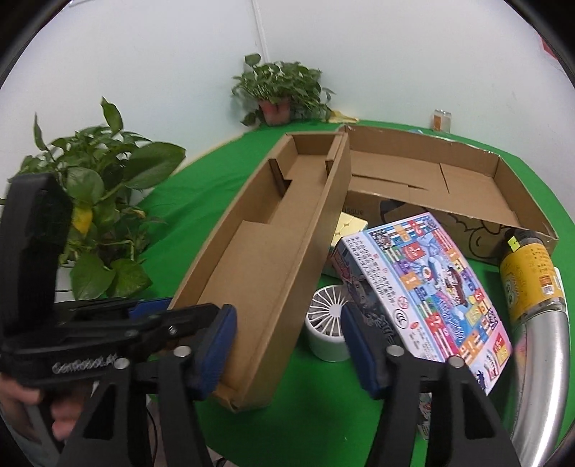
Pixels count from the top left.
**Question:** Of the spot at (x=244, y=289) and the spot at (x=317, y=138), which is a longer way from the camera?
**Answer:** the spot at (x=317, y=138)

**Question:** If I'm looking through this camera, how far away is the spot at (x=342, y=101)?
**Answer:** 91.3 cm

**Question:** Okay, the spot at (x=177, y=91) versus the spot at (x=343, y=366): which one's closer to the camera?
**Answer:** the spot at (x=343, y=366)

**Question:** How do the spot at (x=208, y=166) and the spot at (x=206, y=289) compare, which is closer to the camera?
**Answer:** the spot at (x=206, y=289)

**Question:** How far apart are the spot at (x=342, y=101) and the spot at (x=343, y=366) in real space, point to point?
**Answer:** 113.2 cm

**Question:** If I drew a straight line from the spot at (x=317, y=138) to the spot at (x=208, y=166), how long would it be?
**Answer:** 53.0 cm

